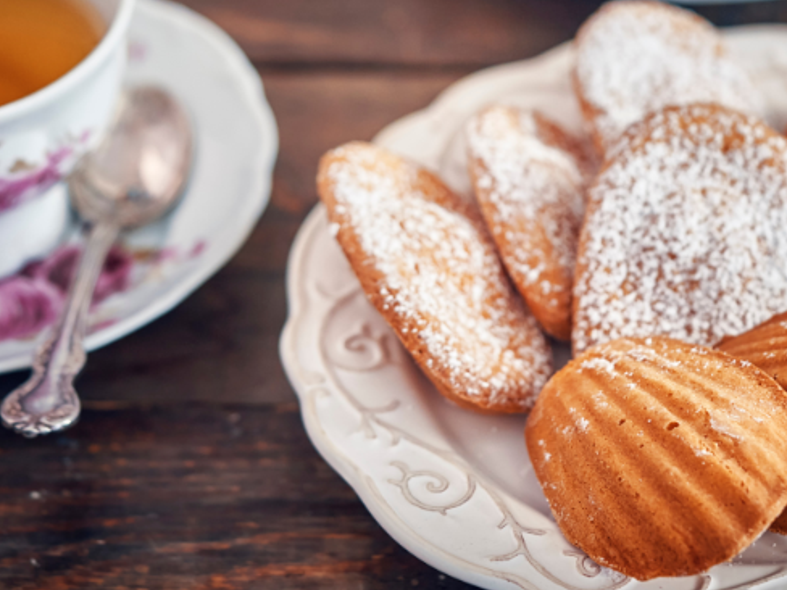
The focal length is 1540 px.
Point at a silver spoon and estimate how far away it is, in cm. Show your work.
Location: (108, 205)
Edge pixels: (28, 437), (163, 89)
Size in pixels = sqrt((163 - 28)^2 + (437 - 89)^2) = 373 px
Actual size ≈ 8.9 cm
Distance = focal length * actual size / size in pixels = 1540 * 8.9 / 373 = 36.7 cm
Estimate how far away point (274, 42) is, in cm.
42.2
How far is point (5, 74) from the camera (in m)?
0.360
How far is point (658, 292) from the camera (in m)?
0.309
